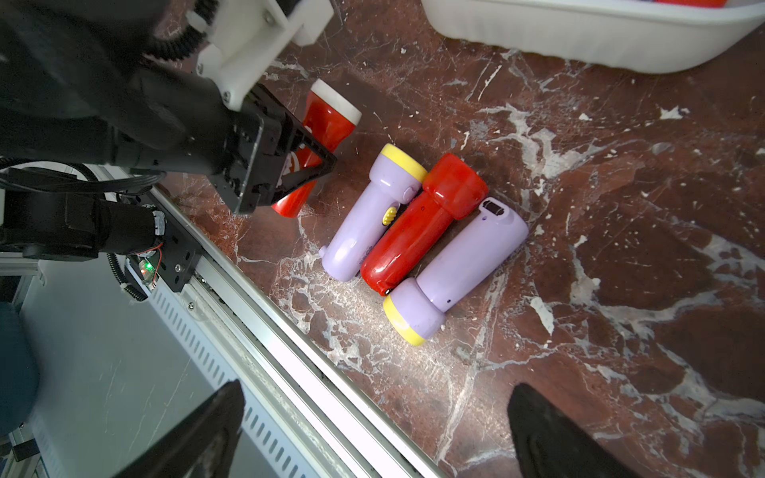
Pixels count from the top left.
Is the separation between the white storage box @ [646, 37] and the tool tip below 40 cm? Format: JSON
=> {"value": true}
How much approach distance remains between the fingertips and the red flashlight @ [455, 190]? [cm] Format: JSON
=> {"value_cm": 13.4}
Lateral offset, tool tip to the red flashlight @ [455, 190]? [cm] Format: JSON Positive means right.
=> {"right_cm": 6.0}
